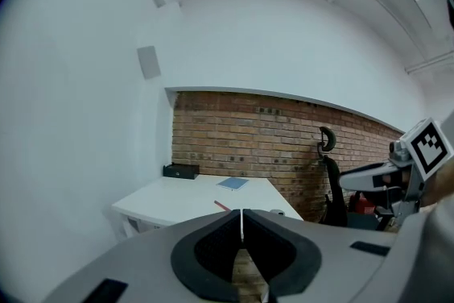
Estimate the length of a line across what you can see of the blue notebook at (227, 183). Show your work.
Actual size ≈ 18.5 cm
Edge pixels: (217, 183), (245, 183)
Apparent size = 245 − 217 = 28 px
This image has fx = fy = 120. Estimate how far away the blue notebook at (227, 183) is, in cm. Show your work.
Depth = focal length × actual size / apparent size = 120 × 18.5 / 28 = 79.3 cm
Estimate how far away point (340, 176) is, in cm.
18.1
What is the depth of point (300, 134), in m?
0.993
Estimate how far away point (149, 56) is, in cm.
58.4
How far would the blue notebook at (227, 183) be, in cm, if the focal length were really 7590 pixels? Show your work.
Depth = focal length × actual size / apparent size = 7590 × 18.5 / 28 = 5014.8 cm
